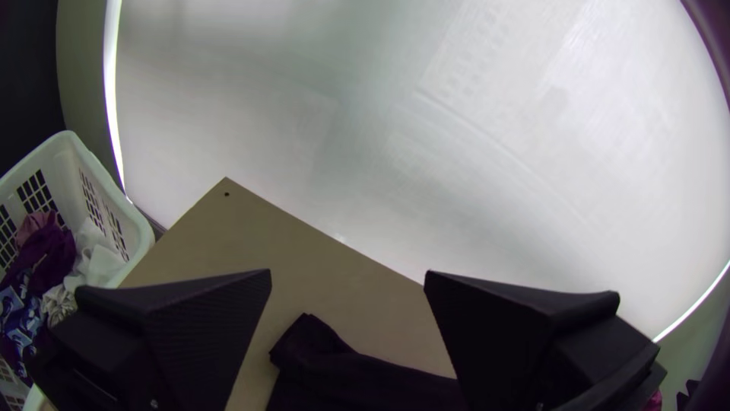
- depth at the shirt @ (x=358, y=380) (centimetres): 21.5
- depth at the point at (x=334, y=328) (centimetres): 26.5
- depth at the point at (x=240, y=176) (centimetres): 39.9
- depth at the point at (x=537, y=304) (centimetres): 4.7
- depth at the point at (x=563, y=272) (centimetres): 31.9
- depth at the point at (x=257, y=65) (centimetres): 27.6
